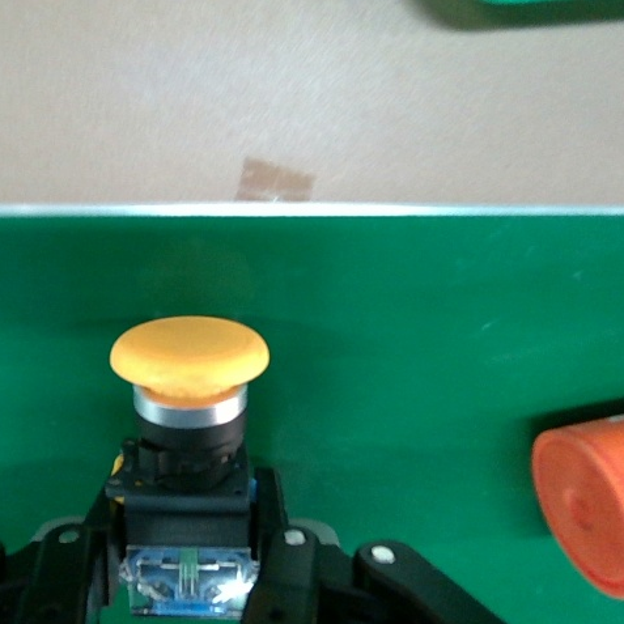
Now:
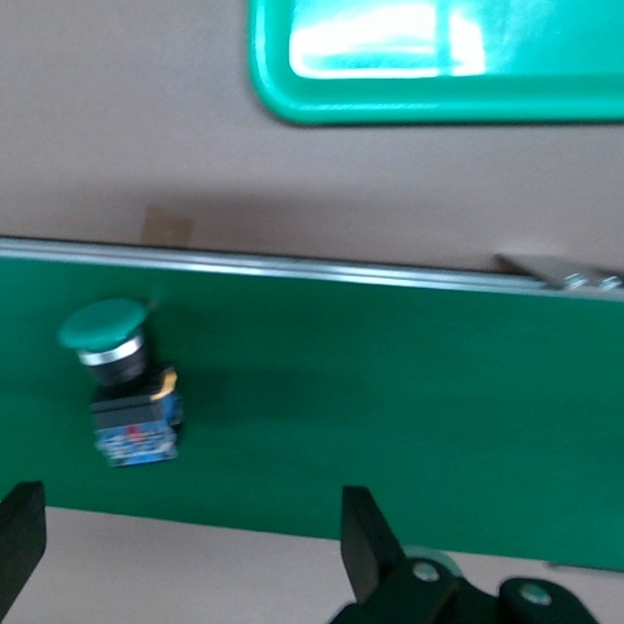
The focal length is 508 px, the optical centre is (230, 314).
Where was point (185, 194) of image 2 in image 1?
[302, 137]
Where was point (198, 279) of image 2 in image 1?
[412, 233]
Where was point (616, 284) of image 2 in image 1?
out of view
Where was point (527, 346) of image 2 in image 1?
out of view
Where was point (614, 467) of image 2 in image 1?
out of view
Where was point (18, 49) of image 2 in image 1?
out of view
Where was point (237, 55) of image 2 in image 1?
out of view
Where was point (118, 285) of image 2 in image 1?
[271, 254]
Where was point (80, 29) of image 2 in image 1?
out of view
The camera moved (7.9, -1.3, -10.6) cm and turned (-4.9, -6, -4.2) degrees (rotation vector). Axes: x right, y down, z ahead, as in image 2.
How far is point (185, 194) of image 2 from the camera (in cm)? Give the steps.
Same point in image 1: (302, 137)
Lens distortion: small
Without the rotation = (302, 137) rotated by (4.9, 6, 4.2) degrees = (376, 90)
Parallax in x = 376 − 185 = 191 px
Pixels from centre = 376 − 230 = 146 px
Depth = (focal length × move right − pixels from centre × move ahead) ÷ parallax = (508 × 7.9 − 146 × (-10.6)) ÷ 191 = (4013.2 − (-1547.6)) ÷ 191 = 5560.8 ÷ 191 = 29.1 cm
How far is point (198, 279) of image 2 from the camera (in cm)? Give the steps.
Same point in image 1: (412, 233)
Lens distortion: small
Without the rotation = (412, 233) rotated by (4.9, 6, 4.2) degrees = (486, 199)
Parallax in x = 486 − 198 = 288 px
Pixels from centre = 486 − 230 = 256 px
Depth = (focal length × move right − pixels from centre × move ahead) ÷ parallax = (508 × 7.9 − 256 × (-10.6)) ÷ 288 = (4013.2 − (-2713.6)) ÷ 288 = 6726.8 ÷ 288 = 23.4 cm
